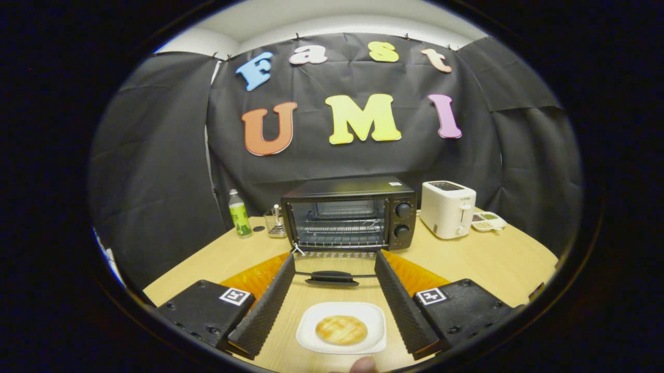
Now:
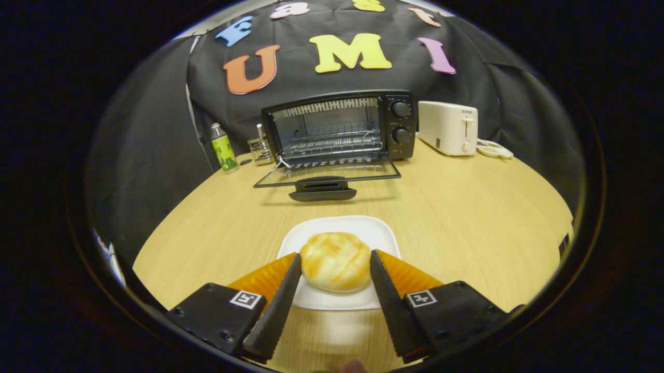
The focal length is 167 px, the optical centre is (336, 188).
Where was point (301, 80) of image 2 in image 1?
[315, 150]
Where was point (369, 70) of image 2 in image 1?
[379, 142]
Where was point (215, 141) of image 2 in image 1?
[232, 207]
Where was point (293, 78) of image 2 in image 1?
[308, 147]
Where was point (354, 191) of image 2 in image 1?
[357, 284]
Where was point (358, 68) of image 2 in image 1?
[369, 140]
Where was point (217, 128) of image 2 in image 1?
[235, 195]
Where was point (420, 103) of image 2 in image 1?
[424, 187]
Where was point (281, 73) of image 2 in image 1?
[297, 139]
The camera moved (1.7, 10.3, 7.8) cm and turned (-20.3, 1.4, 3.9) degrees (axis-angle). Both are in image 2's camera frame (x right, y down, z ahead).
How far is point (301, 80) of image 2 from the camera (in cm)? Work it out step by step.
In image 1: (315, 150)
Lens distortion: too large to triangulate
Depth ≈ 58.0 cm
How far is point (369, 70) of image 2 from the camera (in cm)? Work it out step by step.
In image 1: (379, 142)
Lens distortion: too large to triangulate
Depth ≈ 54.7 cm
